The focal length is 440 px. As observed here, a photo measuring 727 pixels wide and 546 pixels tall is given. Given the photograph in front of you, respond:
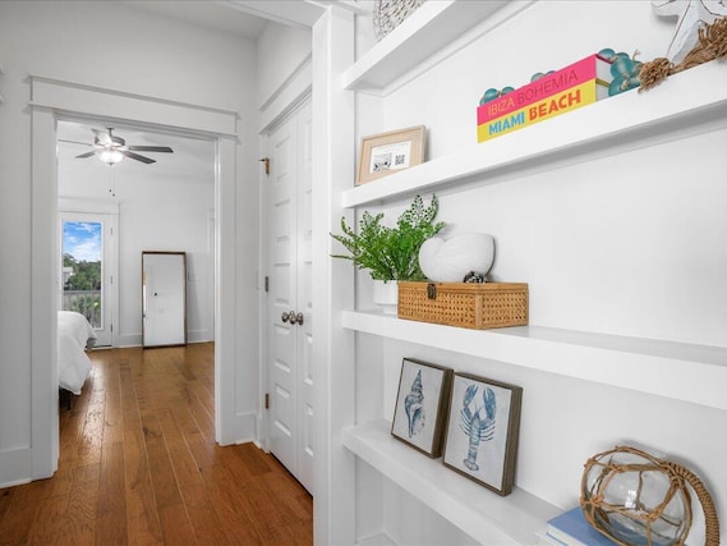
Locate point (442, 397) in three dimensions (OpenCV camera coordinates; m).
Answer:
(0.22, 0.35, 1.24)

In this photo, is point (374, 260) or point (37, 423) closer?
point (374, 260)

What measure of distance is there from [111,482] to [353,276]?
1.93m

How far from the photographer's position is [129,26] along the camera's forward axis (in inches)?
102

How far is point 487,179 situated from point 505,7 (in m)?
0.42

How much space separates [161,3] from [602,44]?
2643mm

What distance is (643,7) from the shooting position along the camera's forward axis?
2.70 ft

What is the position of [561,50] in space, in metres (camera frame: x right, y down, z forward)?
(0.43, -0.49, 0.97)

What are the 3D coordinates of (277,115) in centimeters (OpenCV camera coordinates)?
(-52, -94, 261)

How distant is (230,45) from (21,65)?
3.90ft

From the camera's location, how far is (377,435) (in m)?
1.40

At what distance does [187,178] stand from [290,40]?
5.01 m

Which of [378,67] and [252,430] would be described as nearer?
[378,67]

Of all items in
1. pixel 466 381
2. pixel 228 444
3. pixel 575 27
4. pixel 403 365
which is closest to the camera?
pixel 575 27

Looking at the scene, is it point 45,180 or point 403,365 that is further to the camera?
point 45,180

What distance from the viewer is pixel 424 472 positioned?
115 centimetres

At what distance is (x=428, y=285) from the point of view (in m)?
1.10

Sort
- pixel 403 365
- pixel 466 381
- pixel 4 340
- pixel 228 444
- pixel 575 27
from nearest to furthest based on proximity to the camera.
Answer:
pixel 575 27
pixel 466 381
pixel 403 365
pixel 4 340
pixel 228 444

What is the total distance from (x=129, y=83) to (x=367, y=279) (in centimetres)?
213

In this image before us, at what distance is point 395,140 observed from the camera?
1.34 metres

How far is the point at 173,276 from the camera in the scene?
6.70 m

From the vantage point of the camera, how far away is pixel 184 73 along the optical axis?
9.04 feet

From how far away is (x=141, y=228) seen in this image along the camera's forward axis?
659 cm
